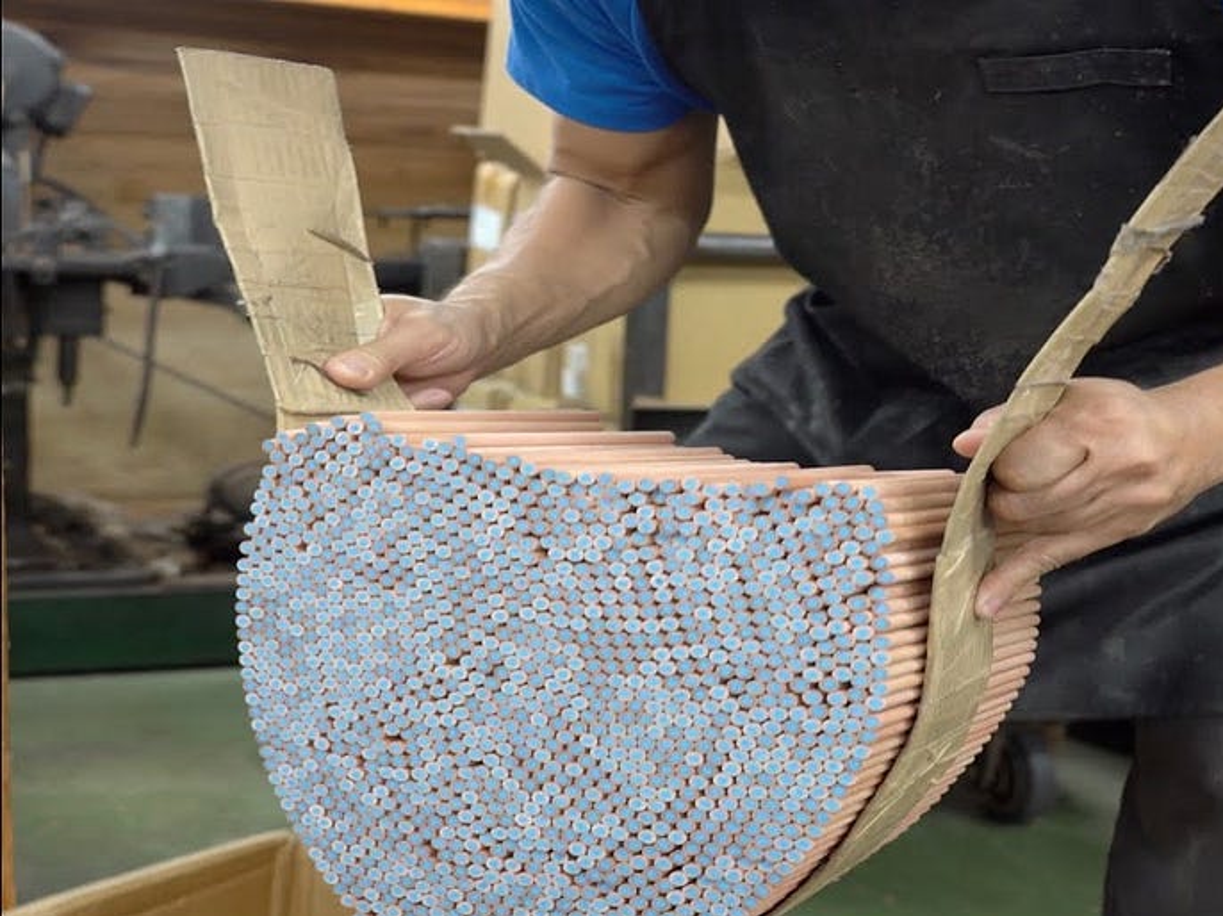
| the bundle of pencils observed depth | 1.54 metres |
